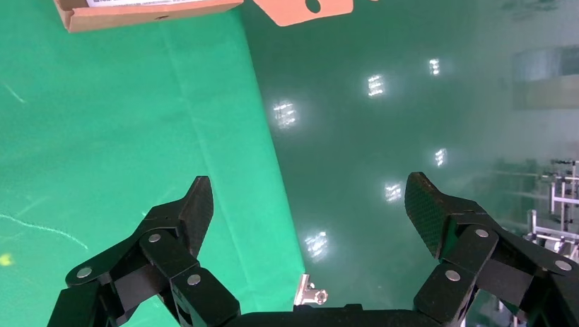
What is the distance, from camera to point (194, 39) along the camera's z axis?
373 mm

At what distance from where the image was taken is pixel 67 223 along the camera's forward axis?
1.001ft

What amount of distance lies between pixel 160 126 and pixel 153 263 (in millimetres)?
297

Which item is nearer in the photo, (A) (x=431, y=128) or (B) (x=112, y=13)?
(B) (x=112, y=13)

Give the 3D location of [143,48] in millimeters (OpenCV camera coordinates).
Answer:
(-160, -126, 337)

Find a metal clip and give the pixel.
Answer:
(309, 294)

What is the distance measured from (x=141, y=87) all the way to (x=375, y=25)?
17.59 inches

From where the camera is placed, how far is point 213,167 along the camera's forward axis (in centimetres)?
40.3

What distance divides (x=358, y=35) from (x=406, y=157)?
0.301m

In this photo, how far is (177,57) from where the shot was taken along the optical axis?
0.362 meters

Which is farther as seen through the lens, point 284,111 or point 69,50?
point 284,111

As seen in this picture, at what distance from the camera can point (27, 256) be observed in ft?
0.944

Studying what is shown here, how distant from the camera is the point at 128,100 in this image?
1.090 ft

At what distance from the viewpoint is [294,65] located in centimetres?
47.4

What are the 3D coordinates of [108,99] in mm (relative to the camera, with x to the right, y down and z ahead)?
(-189, -66, 320)

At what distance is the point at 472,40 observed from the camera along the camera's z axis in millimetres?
883

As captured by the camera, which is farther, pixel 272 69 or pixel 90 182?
pixel 272 69

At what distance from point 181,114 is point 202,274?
1.045 feet
